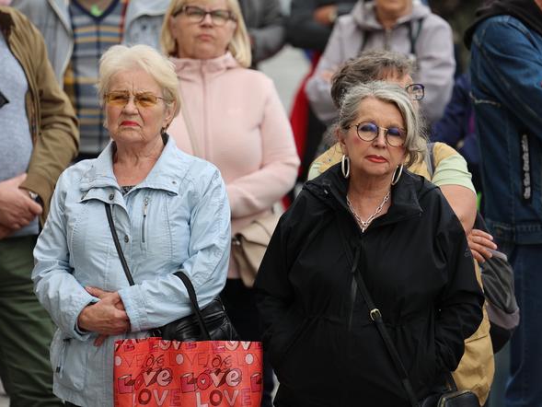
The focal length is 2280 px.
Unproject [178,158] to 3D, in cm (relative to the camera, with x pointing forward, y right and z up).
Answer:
(881, -36, 17)

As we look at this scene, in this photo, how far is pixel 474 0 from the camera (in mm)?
22511

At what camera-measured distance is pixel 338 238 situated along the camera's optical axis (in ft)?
25.9

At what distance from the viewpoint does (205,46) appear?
35.0 feet

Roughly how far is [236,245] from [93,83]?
237cm

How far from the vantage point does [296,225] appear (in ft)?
26.2

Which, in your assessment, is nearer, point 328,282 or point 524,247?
point 328,282

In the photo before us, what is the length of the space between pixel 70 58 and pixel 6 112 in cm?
245

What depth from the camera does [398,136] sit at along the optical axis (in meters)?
7.83

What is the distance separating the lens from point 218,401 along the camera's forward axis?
8.07 meters

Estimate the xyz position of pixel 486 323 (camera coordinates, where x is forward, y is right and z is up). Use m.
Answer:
(8.72, 0.82, -0.46)

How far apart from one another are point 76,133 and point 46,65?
0.39 metres

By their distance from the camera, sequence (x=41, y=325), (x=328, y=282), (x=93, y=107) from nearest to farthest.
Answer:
(x=328, y=282)
(x=41, y=325)
(x=93, y=107)

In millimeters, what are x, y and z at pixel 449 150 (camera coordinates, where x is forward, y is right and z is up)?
(9038, 709, 210)

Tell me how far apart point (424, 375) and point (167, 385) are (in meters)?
0.96

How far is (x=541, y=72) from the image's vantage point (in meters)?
9.86

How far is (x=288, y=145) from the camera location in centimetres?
1074

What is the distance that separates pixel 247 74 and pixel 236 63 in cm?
8

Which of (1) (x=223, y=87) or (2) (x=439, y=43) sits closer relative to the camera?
(1) (x=223, y=87)

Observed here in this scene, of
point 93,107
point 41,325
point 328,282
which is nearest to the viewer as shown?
point 328,282

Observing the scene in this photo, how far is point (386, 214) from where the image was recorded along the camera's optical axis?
7855 millimetres

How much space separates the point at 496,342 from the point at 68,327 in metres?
1.89

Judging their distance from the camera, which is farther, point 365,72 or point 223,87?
point 223,87
